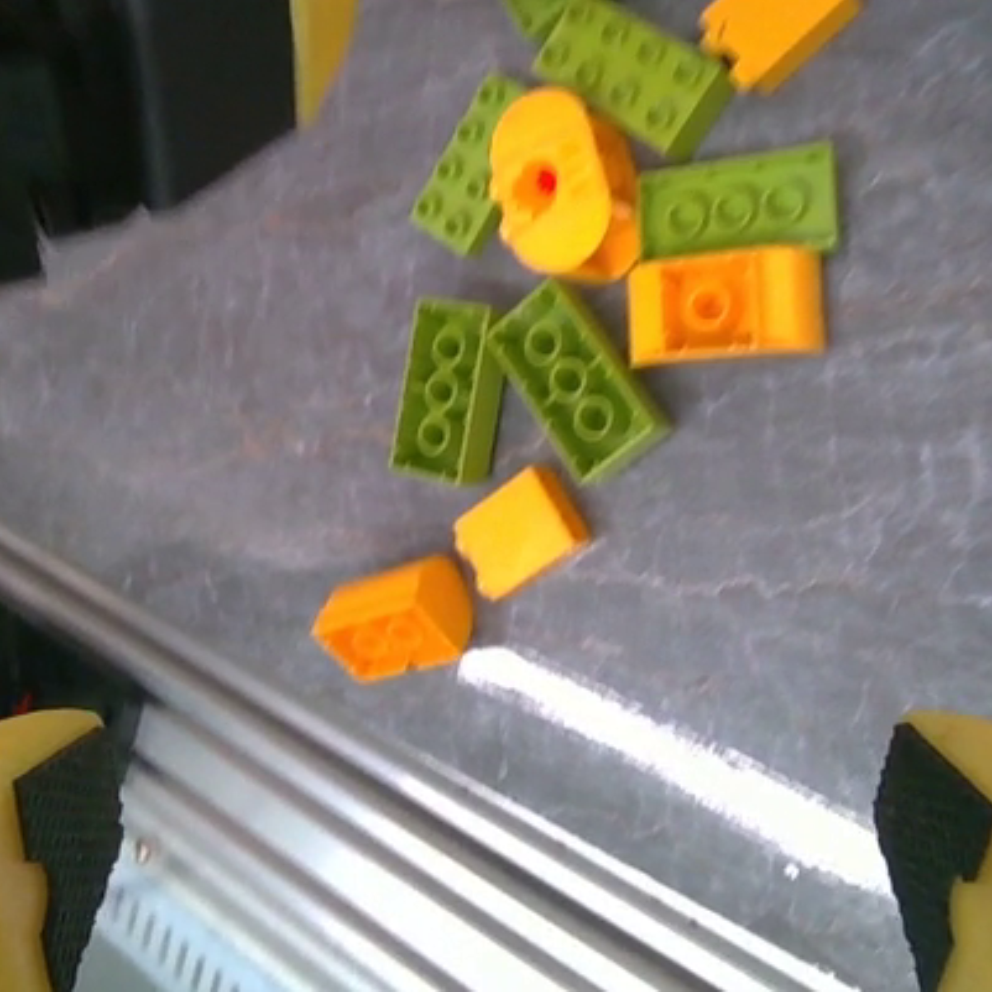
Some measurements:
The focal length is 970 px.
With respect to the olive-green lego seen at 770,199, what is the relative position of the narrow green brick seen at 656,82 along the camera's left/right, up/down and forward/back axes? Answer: 3.4 centimeters to the left, 4.1 centimeters up and 1.3 centimeters forward.
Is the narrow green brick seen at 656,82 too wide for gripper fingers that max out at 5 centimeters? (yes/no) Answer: No.
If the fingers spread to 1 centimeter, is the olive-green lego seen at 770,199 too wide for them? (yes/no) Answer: Yes.
